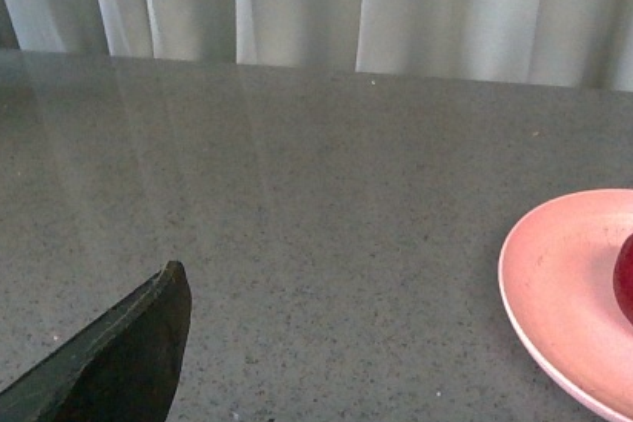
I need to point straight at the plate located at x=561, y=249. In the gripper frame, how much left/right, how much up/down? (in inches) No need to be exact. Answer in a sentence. The gripper should go 5 inches to the right and 9 inches down.
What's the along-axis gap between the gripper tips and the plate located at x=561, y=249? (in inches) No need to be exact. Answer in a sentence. The plate located at x=561, y=249 is 11 inches ahead.
